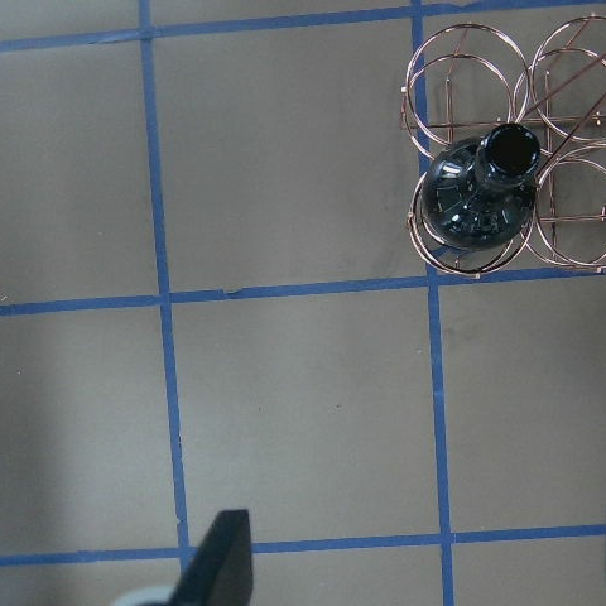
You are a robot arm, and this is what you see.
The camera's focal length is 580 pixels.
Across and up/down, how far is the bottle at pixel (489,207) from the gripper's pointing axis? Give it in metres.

0.050 to the right / 0.097 up

